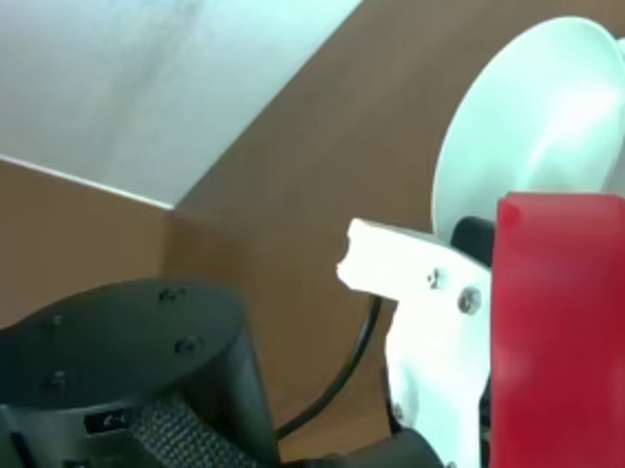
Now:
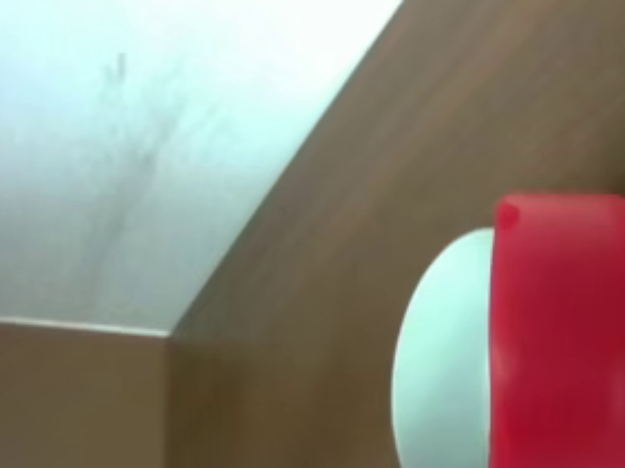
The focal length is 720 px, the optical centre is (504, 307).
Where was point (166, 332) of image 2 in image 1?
[170, 205]
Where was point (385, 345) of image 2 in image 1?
[407, 195]
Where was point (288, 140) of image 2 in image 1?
[332, 11]
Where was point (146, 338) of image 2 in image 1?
[150, 207]
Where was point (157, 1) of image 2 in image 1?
out of view
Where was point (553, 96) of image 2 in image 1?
out of view
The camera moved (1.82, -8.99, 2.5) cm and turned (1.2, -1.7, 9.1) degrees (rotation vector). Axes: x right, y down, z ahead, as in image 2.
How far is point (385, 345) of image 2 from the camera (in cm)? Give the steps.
In image 1: (407, 195)
Lens distortion: small
Corrected for the turn = (407, 195) rotated by (-1.2, 1.7, -9.1) degrees = (414, 226)
Shift in y = 226 − 345 = -119 px
Pixels from centre = 226 − 307 = -81 px
Depth = (focal length × move down − pixels from centre × move ahead) ÷ shift = (720 × (-8.99) − (-81) × 2.5) ÷ (-119) = (-6472.8 − (-202.5)) ÷ (-119) = -6270.3 ÷ (-119) = 52.7 cm
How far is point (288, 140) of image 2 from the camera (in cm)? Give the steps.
In image 1: (332, 11)
Lens distortion: small
Corrected for the turn = (332, 11) rotated by (-1.2, 1.7, -9.1) degrees = (313, 59)
Shift in y = 59 − 140 = -81 px
Pixels from centre = 59 − 307 = -248 px
Depth = (focal length × move down − pixels from centre × move ahead) ÷ shift = (720 × (-8.99) − (-248) × 2.5) ÷ (-81) = (-6472.8 − (-620)) ÷ (-81) = -5852.8 ÷ (-81) = 72.3 cm
